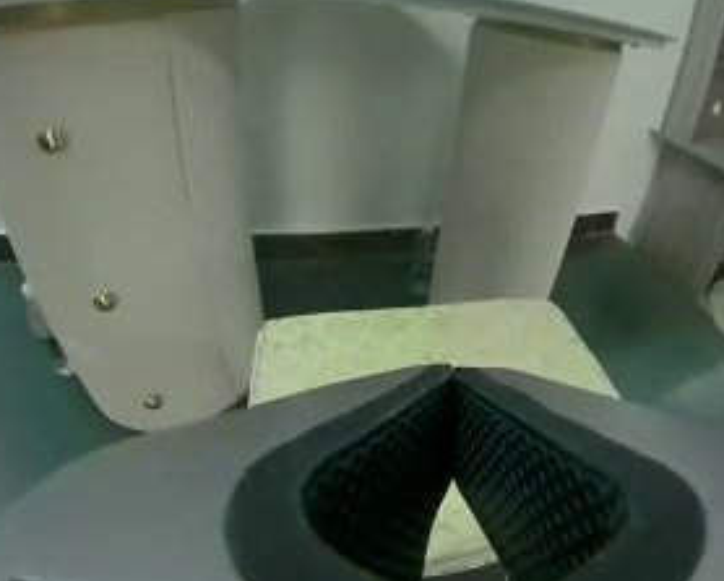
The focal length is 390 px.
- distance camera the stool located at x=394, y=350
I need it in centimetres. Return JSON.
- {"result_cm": 39.4}
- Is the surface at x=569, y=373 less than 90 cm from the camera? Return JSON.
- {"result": true}
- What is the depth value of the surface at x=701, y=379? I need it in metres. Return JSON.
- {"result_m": 0.811}
